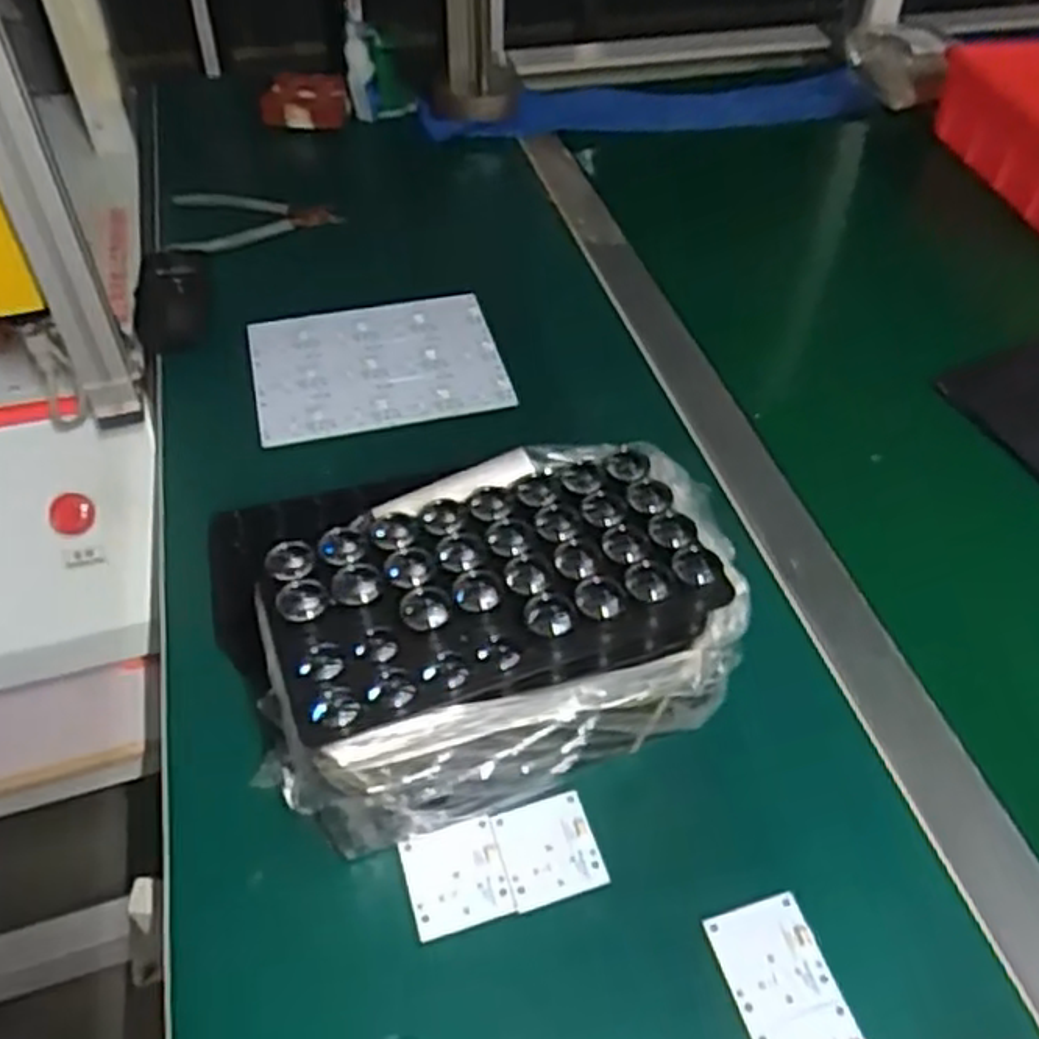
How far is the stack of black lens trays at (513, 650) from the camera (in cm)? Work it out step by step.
Edge pixels: (245, 687), (737, 562)
Real span: about 24.6 cm
Span in pixels = sqrt((737 - 245)^2 + (687 - 562)^2) = 508 px
Focal length: about 960 px
Depth = focal length * real span / span in pixels = 960 * 24.6 / 508 = 46.5 cm
